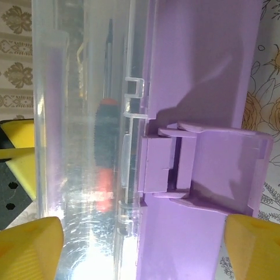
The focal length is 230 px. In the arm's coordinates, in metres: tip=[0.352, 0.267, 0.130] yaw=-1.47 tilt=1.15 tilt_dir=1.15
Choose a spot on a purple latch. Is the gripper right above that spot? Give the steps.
Purple latch: at (186, 169)
Spot straight below the gripper: (232, 208)
Error right in the picture ≈ -0.016 m
Error up in the picture ≈ 0.020 m
Picture right, in the arm's axes = (cos(yaw), sin(yaw)) = (cos(-1.47), sin(-1.47)) = (0.101, -0.995)
Picture up, in the arm's axes = (-sin(yaw), cos(yaw)) = (0.995, 0.101)
Move = error right · picture right + error up · picture up = -0.016 · (0.101, -0.995) + 0.020 · (0.995, 0.101) = (0.018, 0.018) m
New position = tip + move = (0.352, 0.267) + (0.018, 0.018) = (0.370, 0.285) m
Length of the move = √(0.018² + 0.018²) = 0.025 m
Lined up (within 0.02 m)? 0.025 ≥ 0.02, so no
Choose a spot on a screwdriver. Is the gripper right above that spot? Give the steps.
Screwdriver: at (105, 134)
Spot straight below the gripper: (232, 208)
Error right in the picture ≈ -0.030 m
Error up in the picture ≈ 0.039 m
Picture right, in the arm's axes = (cos(yaw), sin(yaw)) = (cos(-1.47), sin(-1.47)) = (0.101, -0.995)
Picture up, in the arm's axes = (-sin(yaw), cos(yaw)) = (0.995, 0.101)
Move = error right · picture right + error up · picture up = -0.030 · (0.101, -0.995) + 0.039 · (0.995, 0.101) = (0.036, 0.034) m
New position = tip + move = (0.352, 0.267) + (0.036, 0.034) = (0.388, 0.301) m
Length of the move = √(0.036² + 0.034²) = 0.050 m
Lined up (within 0.02 m)? 0.050 ≥ 0.02, so no
